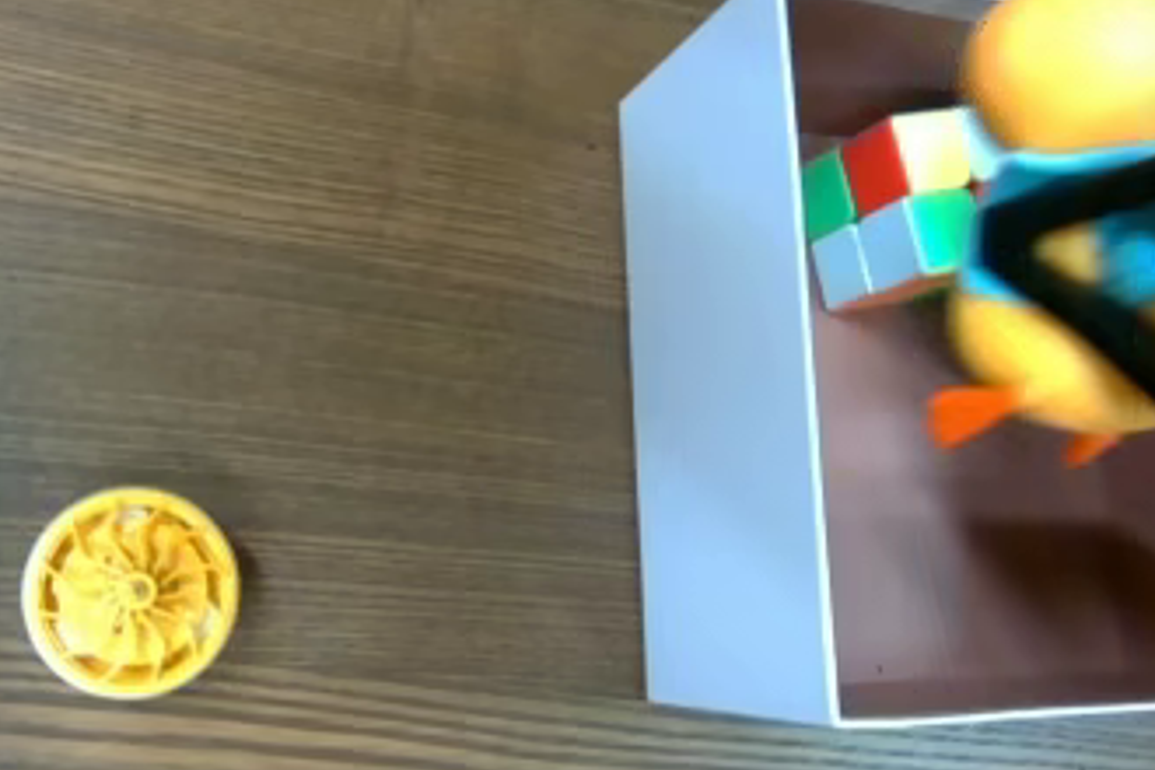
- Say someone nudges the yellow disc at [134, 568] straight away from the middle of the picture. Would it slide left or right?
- Left.
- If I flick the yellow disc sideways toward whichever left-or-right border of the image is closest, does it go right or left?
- Left.
